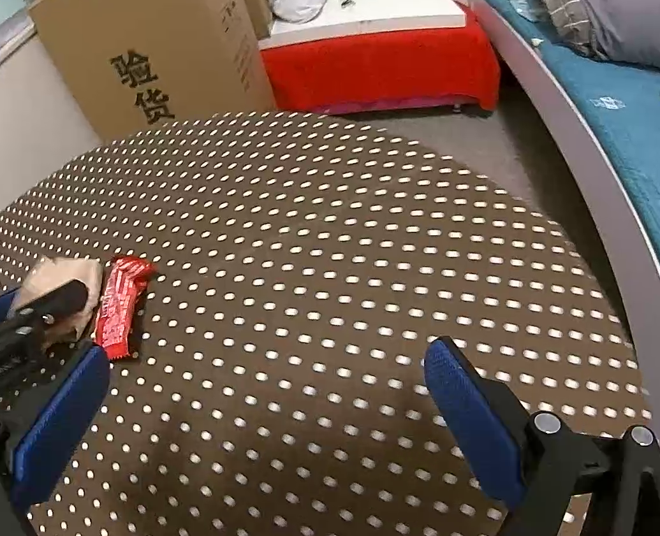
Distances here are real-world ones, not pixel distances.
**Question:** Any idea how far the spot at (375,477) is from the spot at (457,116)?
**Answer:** About 140.2 centimetres.

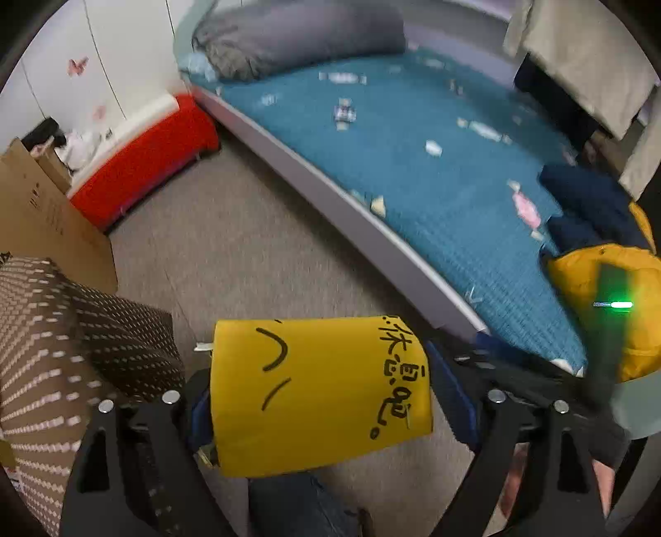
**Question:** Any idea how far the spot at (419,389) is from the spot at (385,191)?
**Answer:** About 37.6 centimetres.

